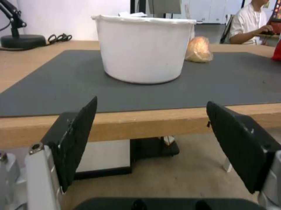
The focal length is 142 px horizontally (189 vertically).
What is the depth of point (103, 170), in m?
1.121
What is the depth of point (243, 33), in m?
1.813
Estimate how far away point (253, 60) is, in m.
0.523
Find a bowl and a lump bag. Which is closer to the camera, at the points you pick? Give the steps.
Bowl: at (142, 46), depth: about 26.1 cm
Lump bag: at (198, 49), depth: about 44.0 cm
Comparison: 26.1 < 44.0
Closer to the camera: bowl
